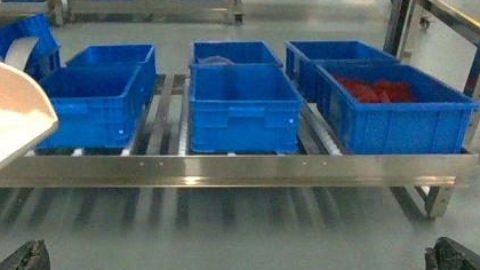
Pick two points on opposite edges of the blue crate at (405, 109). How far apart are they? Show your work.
True size ≈ 46.6 cm
Endpoints: (318, 108), (473, 111)
Size in pixels = sqrt((473 - 318)^2 + (111 - 108)^2) = 155 px
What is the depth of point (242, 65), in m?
1.622
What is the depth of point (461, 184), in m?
1.304
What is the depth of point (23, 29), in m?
1.746
